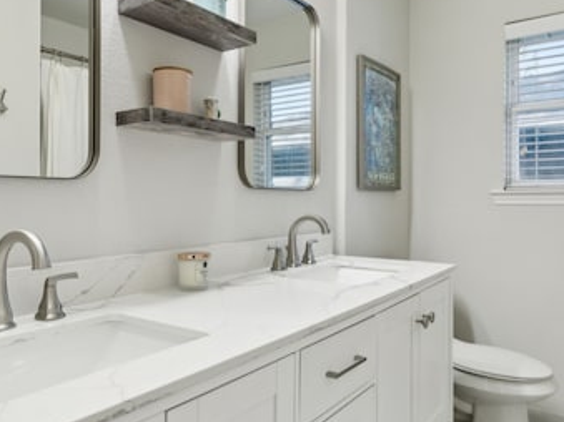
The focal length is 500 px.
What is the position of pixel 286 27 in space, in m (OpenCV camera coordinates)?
(0.02, -0.73, 1.96)

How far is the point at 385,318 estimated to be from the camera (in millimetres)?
1358

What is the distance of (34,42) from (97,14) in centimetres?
20

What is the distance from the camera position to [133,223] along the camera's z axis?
4.46 ft

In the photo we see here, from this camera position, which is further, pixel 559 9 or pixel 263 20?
pixel 559 9

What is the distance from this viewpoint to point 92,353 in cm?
105

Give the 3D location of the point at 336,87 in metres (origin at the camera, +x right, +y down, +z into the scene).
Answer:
(0.25, -0.57, 2.27)

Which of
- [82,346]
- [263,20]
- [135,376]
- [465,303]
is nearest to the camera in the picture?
[135,376]

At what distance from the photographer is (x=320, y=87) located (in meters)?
2.13

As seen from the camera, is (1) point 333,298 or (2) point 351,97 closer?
(1) point 333,298

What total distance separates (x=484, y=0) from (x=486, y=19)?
10cm

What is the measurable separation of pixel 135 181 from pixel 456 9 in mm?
2206

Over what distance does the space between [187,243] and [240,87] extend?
591 mm

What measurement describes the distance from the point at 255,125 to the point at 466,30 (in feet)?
5.21

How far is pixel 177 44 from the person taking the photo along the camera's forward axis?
148cm

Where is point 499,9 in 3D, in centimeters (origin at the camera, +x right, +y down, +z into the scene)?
(114, -107, 260)

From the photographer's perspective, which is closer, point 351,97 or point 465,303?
point 351,97

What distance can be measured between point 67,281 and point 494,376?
169 centimetres

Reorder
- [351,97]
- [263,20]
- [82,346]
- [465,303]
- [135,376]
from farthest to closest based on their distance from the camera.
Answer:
[465,303], [351,97], [263,20], [82,346], [135,376]

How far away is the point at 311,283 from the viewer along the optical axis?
1.56m

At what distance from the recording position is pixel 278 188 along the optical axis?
1.91 m

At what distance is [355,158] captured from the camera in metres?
2.35

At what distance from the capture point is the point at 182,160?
1512mm
